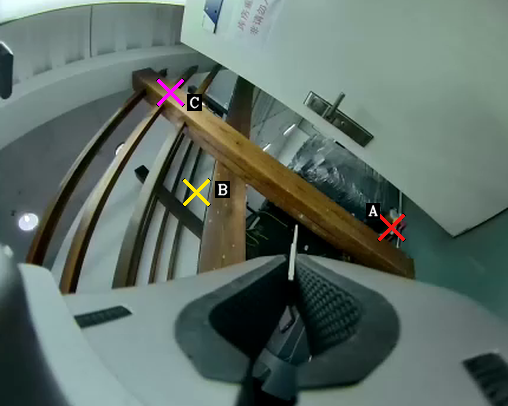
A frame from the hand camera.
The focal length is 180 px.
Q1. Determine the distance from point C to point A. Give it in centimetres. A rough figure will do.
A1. About 195 cm

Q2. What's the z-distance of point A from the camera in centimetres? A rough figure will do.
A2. About 121 cm

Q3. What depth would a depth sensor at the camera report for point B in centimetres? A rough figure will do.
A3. About 246 cm

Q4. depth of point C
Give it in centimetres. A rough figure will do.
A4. About 103 cm

